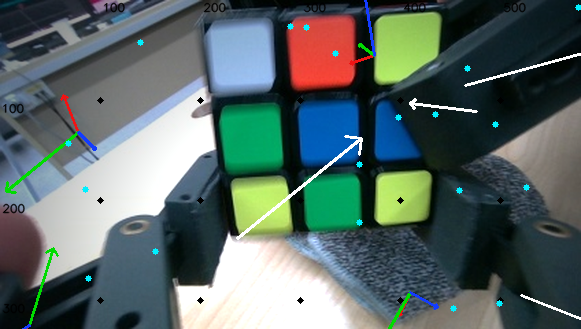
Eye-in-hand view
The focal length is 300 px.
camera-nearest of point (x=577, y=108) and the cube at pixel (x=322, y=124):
cube at pixel (x=322, y=124)
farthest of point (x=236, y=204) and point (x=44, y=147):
point (x=44, y=147)
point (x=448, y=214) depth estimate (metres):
0.072
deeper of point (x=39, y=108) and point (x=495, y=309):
point (x=39, y=108)
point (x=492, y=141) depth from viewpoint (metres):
0.067
